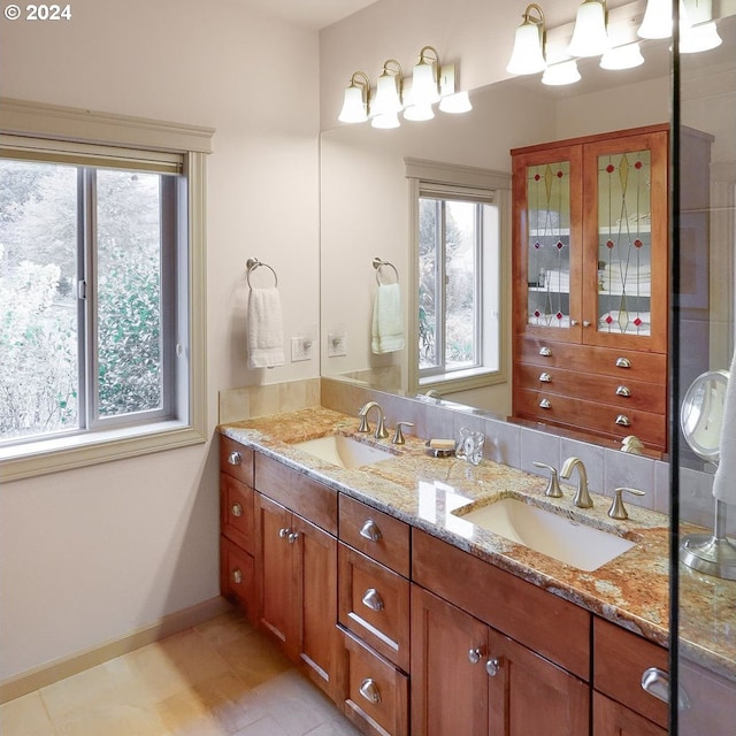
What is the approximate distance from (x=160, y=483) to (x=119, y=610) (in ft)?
1.64

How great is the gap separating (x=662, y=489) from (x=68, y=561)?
2.01 metres

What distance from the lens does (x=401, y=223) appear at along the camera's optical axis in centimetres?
245

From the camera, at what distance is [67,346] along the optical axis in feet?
7.57

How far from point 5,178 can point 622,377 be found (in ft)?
6.87

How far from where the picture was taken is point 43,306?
7.32ft

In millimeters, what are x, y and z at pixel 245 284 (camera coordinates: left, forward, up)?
(516, 2607, 351)

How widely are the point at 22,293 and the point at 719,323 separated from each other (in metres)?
2.21

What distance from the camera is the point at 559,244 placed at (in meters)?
1.84

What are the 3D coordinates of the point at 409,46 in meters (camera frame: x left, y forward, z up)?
(-0.16, 2.30, 1.19)

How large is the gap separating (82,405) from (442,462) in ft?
4.52

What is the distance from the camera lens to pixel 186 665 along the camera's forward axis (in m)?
2.34

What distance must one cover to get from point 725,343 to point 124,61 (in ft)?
7.43

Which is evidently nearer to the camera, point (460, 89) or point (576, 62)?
point (576, 62)

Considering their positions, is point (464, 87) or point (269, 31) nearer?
point (464, 87)

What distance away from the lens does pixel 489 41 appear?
2.00 meters

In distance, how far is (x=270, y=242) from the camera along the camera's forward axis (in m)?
2.66

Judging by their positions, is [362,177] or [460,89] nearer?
[460,89]

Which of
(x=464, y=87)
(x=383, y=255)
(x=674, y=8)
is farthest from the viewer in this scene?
(x=383, y=255)

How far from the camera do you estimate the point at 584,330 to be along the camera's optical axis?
1801 millimetres

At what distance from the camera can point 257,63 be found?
2559mm

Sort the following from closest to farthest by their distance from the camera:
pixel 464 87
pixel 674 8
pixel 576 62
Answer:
1. pixel 674 8
2. pixel 576 62
3. pixel 464 87

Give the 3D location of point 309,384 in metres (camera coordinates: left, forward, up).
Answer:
(0.27, 2.85, -0.08)
